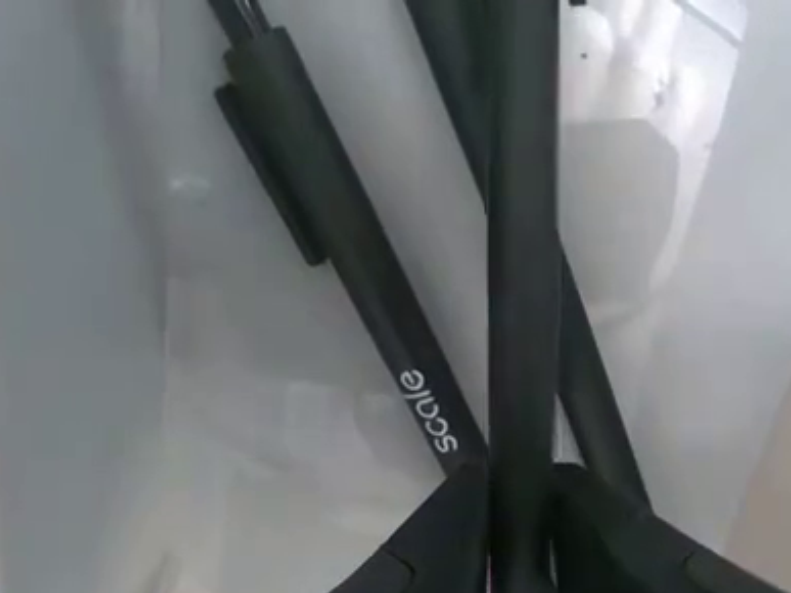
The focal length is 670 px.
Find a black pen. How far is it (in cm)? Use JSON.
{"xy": [272, 109], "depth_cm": 9.9}
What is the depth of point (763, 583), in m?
0.07
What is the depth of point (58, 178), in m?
0.07
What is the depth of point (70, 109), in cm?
7.3
